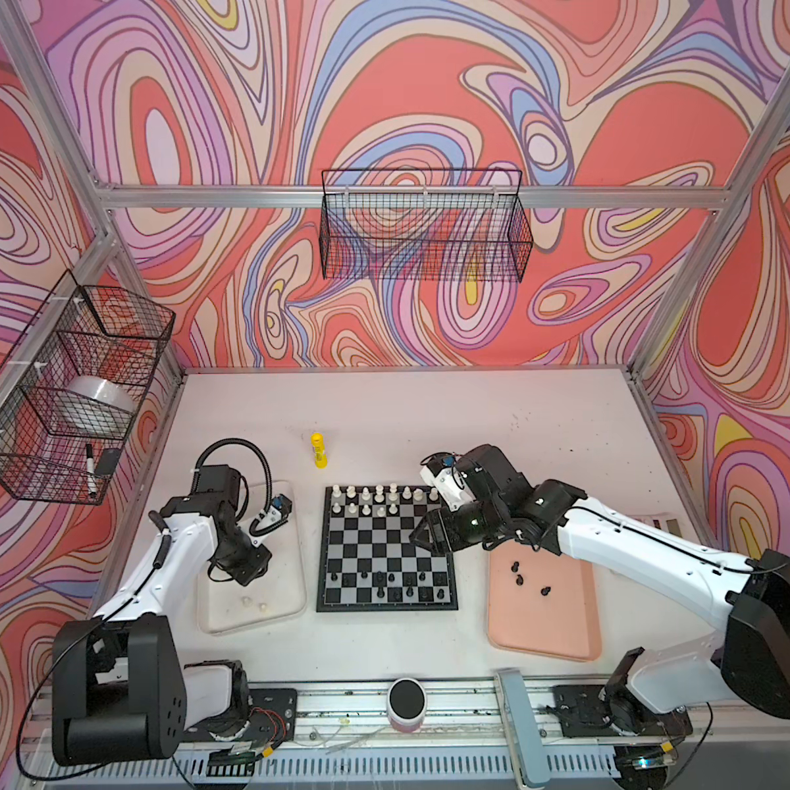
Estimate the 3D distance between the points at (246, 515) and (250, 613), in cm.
20.9
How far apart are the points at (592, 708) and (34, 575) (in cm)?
91.1
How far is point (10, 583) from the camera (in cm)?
72.3
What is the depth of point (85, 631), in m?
0.420
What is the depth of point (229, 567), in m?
0.760
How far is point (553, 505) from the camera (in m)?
0.590
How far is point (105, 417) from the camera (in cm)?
73.2
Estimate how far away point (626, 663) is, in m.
0.684
